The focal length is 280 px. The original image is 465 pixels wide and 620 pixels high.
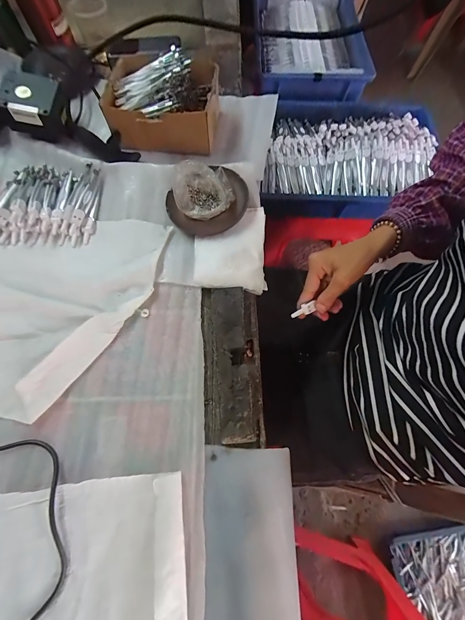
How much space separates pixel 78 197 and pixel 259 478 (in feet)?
1.403

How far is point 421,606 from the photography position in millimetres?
690

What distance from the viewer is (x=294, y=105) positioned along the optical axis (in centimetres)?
63.8

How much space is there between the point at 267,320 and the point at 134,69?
44.2 centimetres

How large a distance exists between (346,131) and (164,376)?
610 millimetres

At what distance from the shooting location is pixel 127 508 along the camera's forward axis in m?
0.278

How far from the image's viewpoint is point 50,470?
0.957ft

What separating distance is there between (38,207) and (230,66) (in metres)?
0.483

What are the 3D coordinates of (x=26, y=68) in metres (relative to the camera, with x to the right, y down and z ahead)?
(-0.372, -0.434, 0.513)

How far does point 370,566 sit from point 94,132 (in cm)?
102.9

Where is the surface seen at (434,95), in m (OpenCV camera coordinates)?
(1.030, -1.095, 1.455)

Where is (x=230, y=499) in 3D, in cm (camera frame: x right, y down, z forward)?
(-0.2, 18.9, 28.3)

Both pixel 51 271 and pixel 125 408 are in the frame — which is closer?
pixel 125 408

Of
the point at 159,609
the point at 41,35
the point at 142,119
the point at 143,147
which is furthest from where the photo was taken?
the point at 41,35

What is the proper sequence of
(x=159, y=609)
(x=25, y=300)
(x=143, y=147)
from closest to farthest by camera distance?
(x=159, y=609)
(x=25, y=300)
(x=143, y=147)

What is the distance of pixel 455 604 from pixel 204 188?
110.0cm

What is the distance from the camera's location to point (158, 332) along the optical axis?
0.354 meters

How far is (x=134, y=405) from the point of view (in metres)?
0.321

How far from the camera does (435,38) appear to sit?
4.268 feet

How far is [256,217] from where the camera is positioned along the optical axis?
0.408 meters

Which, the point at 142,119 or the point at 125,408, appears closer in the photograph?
the point at 125,408

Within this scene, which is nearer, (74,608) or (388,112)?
(74,608)

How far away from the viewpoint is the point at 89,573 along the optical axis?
0.259 meters
